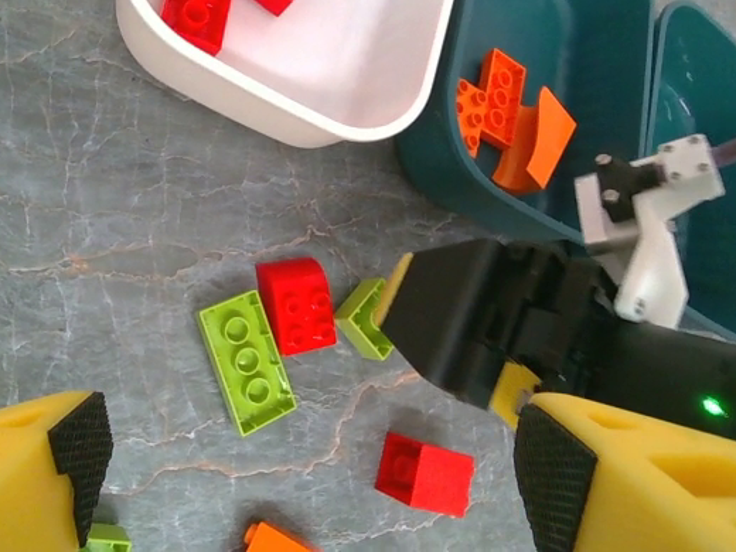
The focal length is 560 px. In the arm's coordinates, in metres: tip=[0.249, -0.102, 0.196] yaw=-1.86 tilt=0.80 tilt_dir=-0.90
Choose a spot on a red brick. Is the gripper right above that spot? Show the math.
Red brick: pixel (296, 305)
Spot straight below the gripper: (109, 354)
Error right in the picture ≈ 0.085 m
Error up in the picture ≈ 0.022 m
Picture right, in the arm's axes = (cos(yaw), sin(yaw)) = (cos(-1.86), sin(-1.86)) = (-0.285, -0.958)
Picture up, in the arm's axes = (-sin(yaw), cos(yaw)) = (0.958, -0.285)
Move = error right × picture right + error up × picture up = 0.085 × (-0.285, -0.958) + 0.022 × (0.958, -0.285) = (-0.003, -0.088) m
Target = tip + move = (0.249, -0.102) + (-0.003, -0.088) = (0.246, -0.190) m
Distance to move = √((-0.003)² + (-0.088)²) = 0.088 m
Lined up (within 0.02 m)? 0.088 ≥ 0.02, so no
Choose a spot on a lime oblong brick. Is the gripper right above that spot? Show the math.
Lime oblong brick: pixel (246, 363)
Spot straight below the gripper: (109, 354)
Error right in the picture ≈ 0.064 m
Error up in the picture ≈ -0.006 m
Picture right, in the arm's axes = (cos(yaw), sin(yaw)) = (cos(-1.86), sin(-1.86)) = (-0.285, -0.958)
Picture up, in the arm's axes = (-sin(yaw), cos(yaw)) = (0.958, -0.285)
Move = error right × picture right + error up × picture up = 0.064 × (-0.285, -0.958) + (-0.006) × (0.958, -0.285) = (-0.024, -0.060) m
Target = tip + move = (0.249, -0.102) + (-0.024, -0.060) = (0.225, -0.162) m
Distance to move = √((-0.024)² + (-0.060)²) = 0.065 m
Lined up (within 0.02 m)? 0.065 ≥ 0.02, so no
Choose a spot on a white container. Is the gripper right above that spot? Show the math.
White container: pixel (355, 29)
Spot straight below the gripper: (109, 354)
Error right in the picture ≈ 0.136 m
Error up in the picture ≈ 0.193 m
Picture right, in the arm's axes = (cos(yaw), sin(yaw)) = (cos(-1.86), sin(-1.86)) = (-0.285, -0.958)
Picture up, in the arm's axes = (-sin(yaw), cos(yaw)) = (0.958, -0.285)
Move = error right × picture right + error up × picture up = 0.136 × (-0.285, -0.958) + 0.193 × (0.958, -0.285) = (0.146, -0.185) m
Target = tip + move = (0.249, -0.102) + (0.146, -0.185) = (0.395, -0.287) m
Distance to move = √(0.146² + (-0.185)²) = 0.236 m
Lined up (within 0.02 m)? 0.236 ≥ 0.02, so no
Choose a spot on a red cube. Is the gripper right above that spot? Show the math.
Red cube: pixel (423, 472)
Spot straight below the gripper: (109, 354)
Error right in the picture ≈ 0.154 m
Error up in the picture ≈ -0.064 m
Picture right, in the arm's axes = (cos(yaw), sin(yaw)) = (cos(-1.86), sin(-1.86)) = (-0.285, -0.958)
Picture up, in the arm's axes = (-sin(yaw), cos(yaw)) = (0.958, -0.285)
Move = error right × picture right + error up × picture up = 0.154 × (-0.285, -0.958) + (-0.064) × (0.958, -0.285) = (-0.105, -0.129) m
Target = tip + move = (0.249, -0.102) + (-0.105, -0.129) = (0.144, -0.231) m
Distance to move = √((-0.105)² + (-0.129)²) = 0.166 m
Lined up (within 0.02 m)? 0.166 ≥ 0.02, so no
